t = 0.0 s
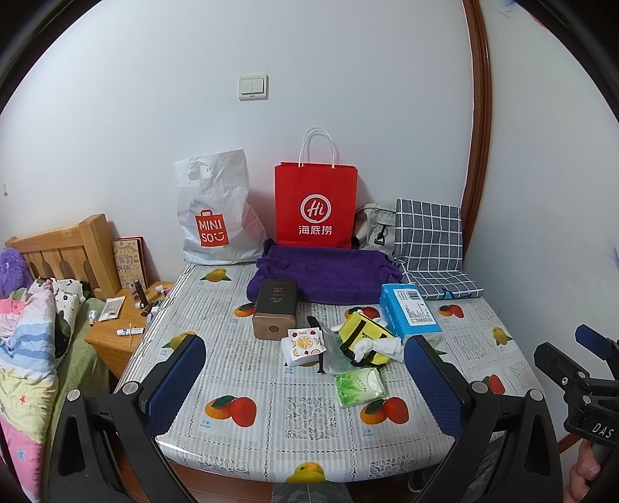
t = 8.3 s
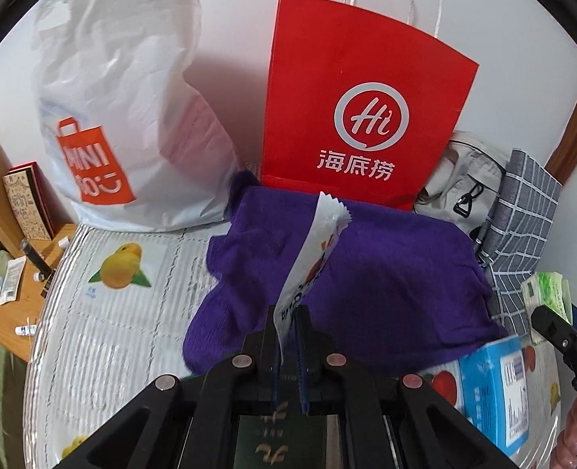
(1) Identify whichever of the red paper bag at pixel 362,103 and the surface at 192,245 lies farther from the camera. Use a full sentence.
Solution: Looking at the red paper bag at pixel 362,103 and the surface at 192,245, the one further back is the surface at 192,245.
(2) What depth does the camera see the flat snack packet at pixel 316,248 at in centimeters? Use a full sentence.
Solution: The flat snack packet at pixel 316,248 lies at roughly 11.4cm from the camera.
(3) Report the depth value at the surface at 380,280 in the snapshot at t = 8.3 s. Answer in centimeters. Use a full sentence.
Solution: From the lens, the surface at 380,280 in the snapshot at t = 8.3 s is about 28.8cm away.
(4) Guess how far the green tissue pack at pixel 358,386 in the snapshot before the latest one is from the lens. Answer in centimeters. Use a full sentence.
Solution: The z-distance from the camera to the green tissue pack at pixel 358,386 in the snapshot before the latest one is 34.5cm.
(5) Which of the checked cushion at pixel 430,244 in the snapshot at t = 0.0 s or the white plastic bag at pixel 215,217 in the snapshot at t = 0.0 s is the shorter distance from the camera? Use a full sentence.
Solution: Looking at the checked cushion at pixel 430,244 in the snapshot at t = 0.0 s and the white plastic bag at pixel 215,217 in the snapshot at t = 0.0 s, the camera sits closer to the white plastic bag.
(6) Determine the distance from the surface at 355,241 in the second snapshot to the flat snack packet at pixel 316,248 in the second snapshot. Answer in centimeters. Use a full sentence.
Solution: The segment joining the surface at 355,241 in the second snapshot and the flat snack packet at pixel 316,248 in the second snapshot has a length of 22.1cm.
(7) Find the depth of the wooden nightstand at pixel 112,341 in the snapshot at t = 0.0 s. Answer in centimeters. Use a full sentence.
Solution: The wooden nightstand at pixel 112,341 in the snapshot at t = 0.0 s sits 57.3cm from the camera.
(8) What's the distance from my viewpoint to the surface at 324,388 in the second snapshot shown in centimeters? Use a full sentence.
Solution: The range from the camera to the surface at 324,388 in the second snapshot shown is 6.3cm.
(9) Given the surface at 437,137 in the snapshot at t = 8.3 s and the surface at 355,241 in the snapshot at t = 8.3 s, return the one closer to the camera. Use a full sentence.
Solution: Comparing the surface at 437,137 in the snapshot at t = 8.3 s with the surface at 355,241 in the snapshot at t = 8.3 s, the nearer to the camera is the surface at 437,137 in the snapshot at t = 8.3 s.
